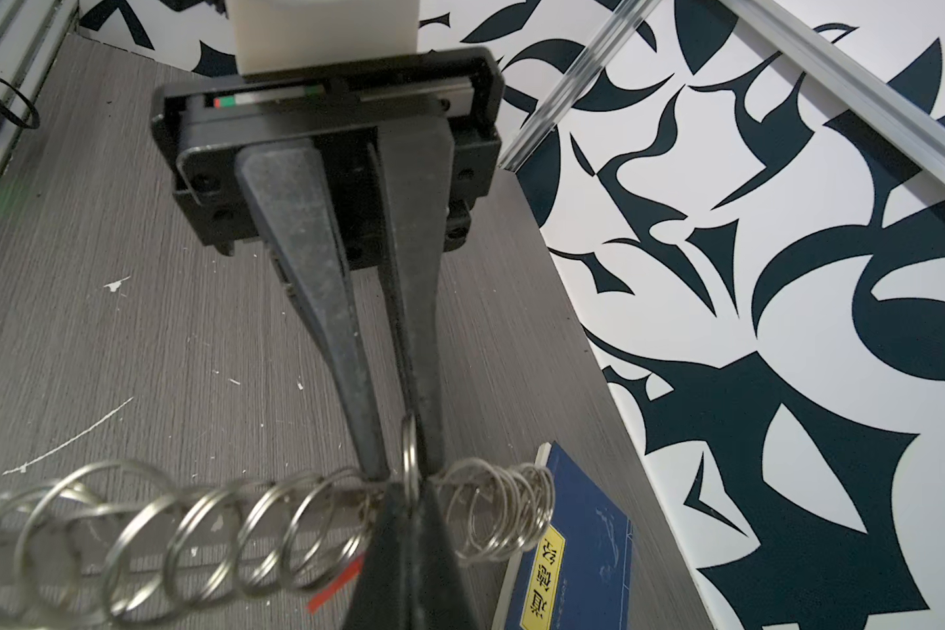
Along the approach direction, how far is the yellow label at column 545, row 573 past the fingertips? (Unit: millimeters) The yellow label at column 545, row 573 is 172 mm ahead.
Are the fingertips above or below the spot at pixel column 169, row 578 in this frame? In the frame, the fingertips are above the spot at pixel column 169, row 578.
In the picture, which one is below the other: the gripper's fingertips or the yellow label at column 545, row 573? The yellow label at column 545, row 573 appears below the gripper's fingertips in the picture.
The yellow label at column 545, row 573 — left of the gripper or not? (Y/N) N.
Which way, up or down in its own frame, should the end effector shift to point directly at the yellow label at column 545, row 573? The gripper should go down.
